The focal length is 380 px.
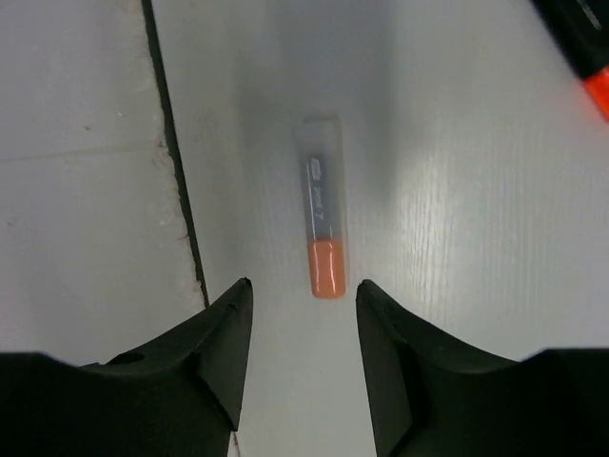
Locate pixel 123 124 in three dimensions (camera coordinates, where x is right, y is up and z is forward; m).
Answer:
(-0.125, 0.072, 0.247)

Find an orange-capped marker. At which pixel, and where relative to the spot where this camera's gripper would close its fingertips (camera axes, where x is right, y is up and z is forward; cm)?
[322, 224], offset (1.0, 2.8, 10.2)

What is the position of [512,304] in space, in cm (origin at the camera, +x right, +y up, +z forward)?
(13.4, -4.7, 24.9)

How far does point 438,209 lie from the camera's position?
237 mm

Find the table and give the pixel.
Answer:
[457, 238]

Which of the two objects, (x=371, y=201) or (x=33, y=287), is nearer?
(x=371, y=201)

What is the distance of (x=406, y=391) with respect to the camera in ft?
0.25

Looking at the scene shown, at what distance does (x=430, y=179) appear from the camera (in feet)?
0.76

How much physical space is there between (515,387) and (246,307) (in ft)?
0.34

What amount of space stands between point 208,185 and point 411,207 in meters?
0.14

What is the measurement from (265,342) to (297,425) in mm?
84

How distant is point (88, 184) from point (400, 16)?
233mm

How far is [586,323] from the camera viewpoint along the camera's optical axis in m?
0.24

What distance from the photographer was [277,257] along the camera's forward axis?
10.52 inches

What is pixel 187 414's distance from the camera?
2.71 inches

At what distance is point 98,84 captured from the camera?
241mm

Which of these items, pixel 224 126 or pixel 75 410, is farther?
pixel 224 126

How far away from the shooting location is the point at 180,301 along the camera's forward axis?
0.28 m

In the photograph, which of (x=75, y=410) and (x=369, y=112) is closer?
(x=75, y=410)
